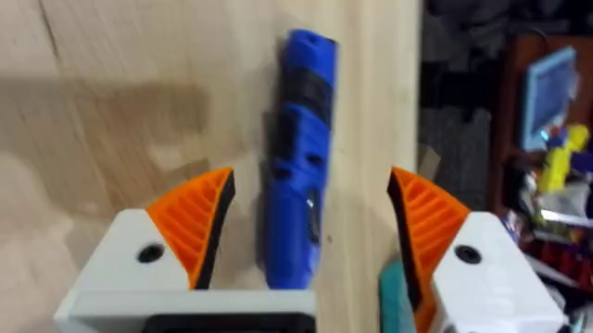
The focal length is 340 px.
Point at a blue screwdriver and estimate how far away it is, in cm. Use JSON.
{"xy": [301, 166], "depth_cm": 19.9}
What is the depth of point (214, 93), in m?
0.185
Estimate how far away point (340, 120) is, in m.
0.255
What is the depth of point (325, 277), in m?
0.299
